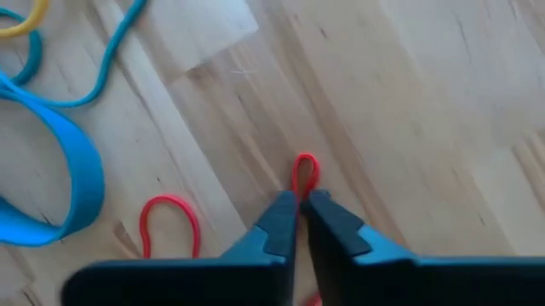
Operator: camera to point (194, 26) distance pls
(Unit: meters) Answer in JSON.
Robot: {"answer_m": 0.104}
Operator: Please estimate how far point (106, 258) lies from the wooden table at (409, 101). (Unit: meters) Answer in JSON.
Robot: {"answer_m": 0.133}
Operator: Is point (110, 49) at less than 0.14 metres from the camera? Answer in JSON.
Robot: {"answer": true}
Operator: Find the distance between the wooden table at (409, 101) and the camera. (Unit: meters) Answer in JSON.
Robot: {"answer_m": 0.102}
Operator: Tell me how far into the scene point (187, 82) sits, measured from the camera. (Unit: meters) Answer in JSON.
Robot: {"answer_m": 0.105}
Operator: Estimate the camera's range to point (346, 126). (Unit: meters) Answer in JSON.
Robot: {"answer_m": 0.103}
